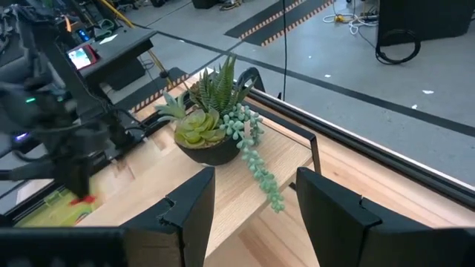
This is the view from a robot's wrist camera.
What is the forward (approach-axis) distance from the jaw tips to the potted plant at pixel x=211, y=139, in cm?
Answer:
19.7 centimetres
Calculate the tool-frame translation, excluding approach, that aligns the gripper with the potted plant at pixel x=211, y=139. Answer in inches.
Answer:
1.6 inches to the left, then 2.4 inches down
